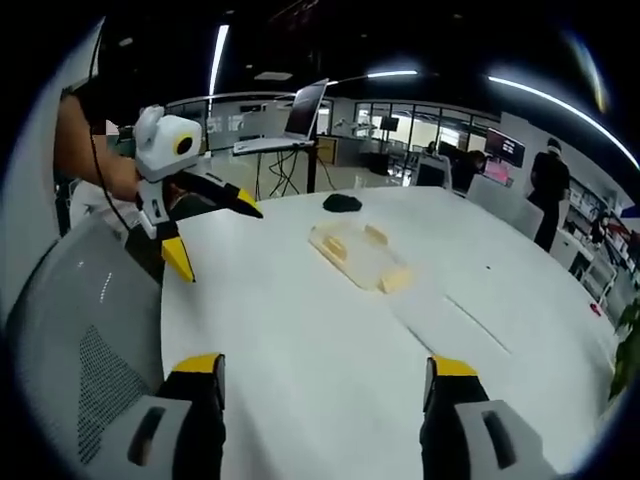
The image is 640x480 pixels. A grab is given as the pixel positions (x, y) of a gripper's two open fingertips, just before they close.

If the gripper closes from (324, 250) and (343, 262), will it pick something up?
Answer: No

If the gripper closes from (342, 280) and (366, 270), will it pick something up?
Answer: No

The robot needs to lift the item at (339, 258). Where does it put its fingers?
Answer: [[317, 254], [350, 257]]

